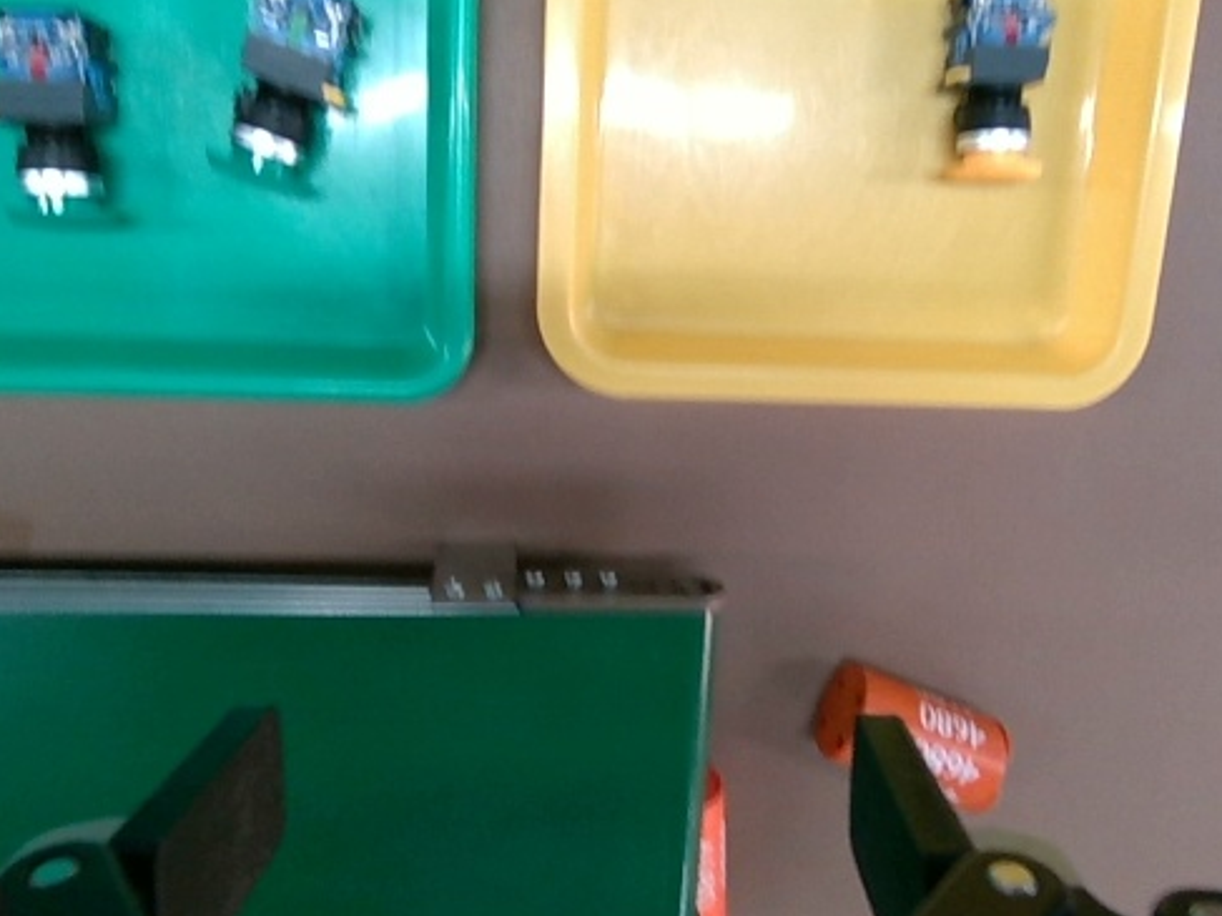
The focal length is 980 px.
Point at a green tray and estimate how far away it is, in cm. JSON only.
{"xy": [159, 342], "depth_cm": 40.1}
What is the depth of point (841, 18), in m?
0.404
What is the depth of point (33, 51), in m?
0.352
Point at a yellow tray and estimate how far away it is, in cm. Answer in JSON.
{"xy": [836, 367], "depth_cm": 41.6}
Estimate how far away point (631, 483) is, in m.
0.438
